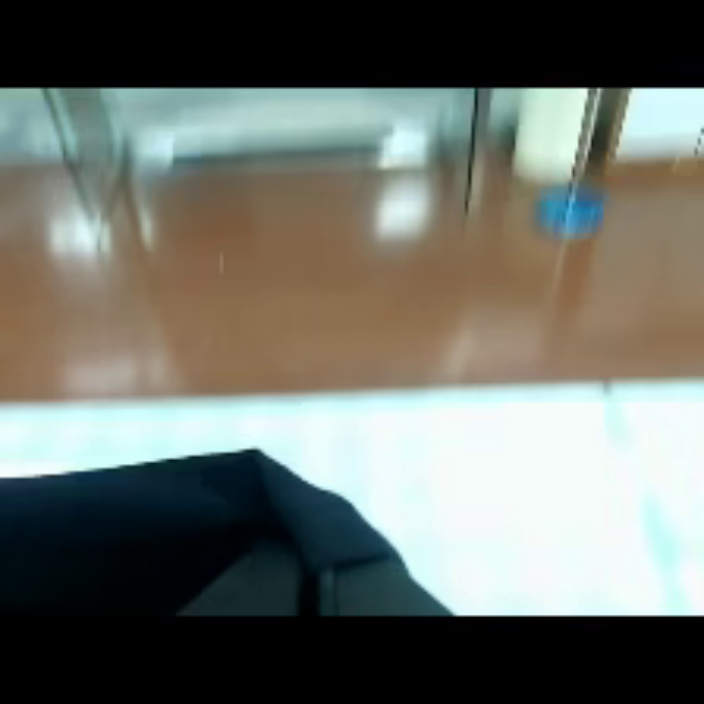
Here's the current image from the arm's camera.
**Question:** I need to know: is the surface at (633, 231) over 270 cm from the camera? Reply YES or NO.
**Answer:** NO

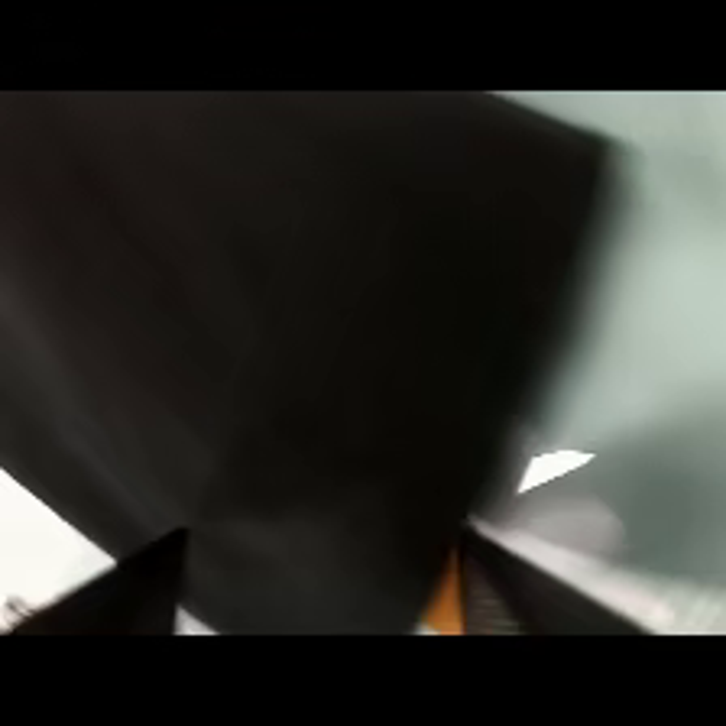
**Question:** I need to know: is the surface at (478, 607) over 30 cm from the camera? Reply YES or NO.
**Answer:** NO

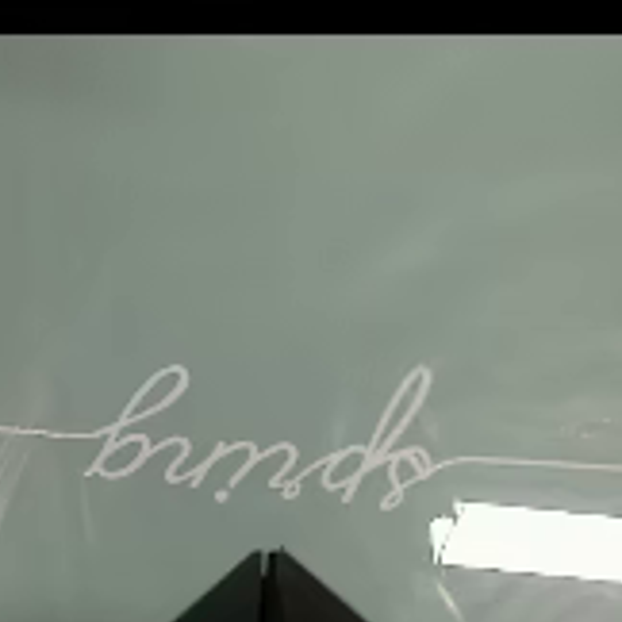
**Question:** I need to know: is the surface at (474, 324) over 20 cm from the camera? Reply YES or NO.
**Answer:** YES

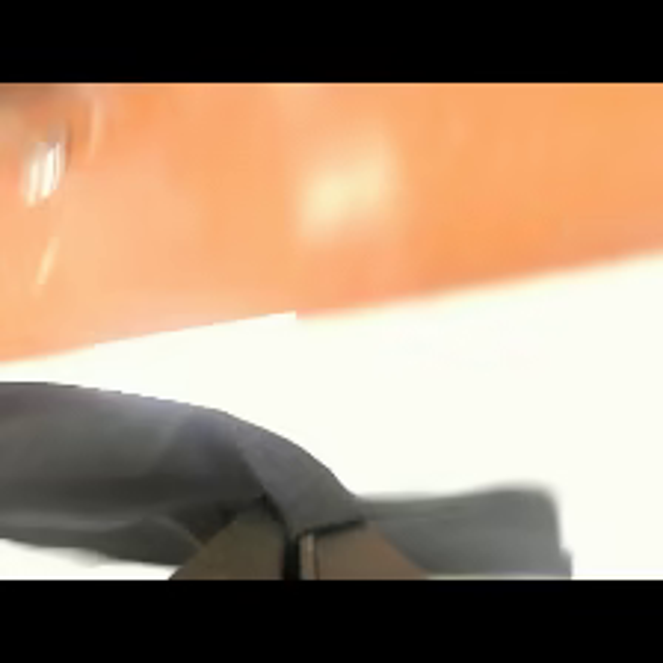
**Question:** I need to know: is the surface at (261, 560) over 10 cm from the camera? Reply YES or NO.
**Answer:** YES

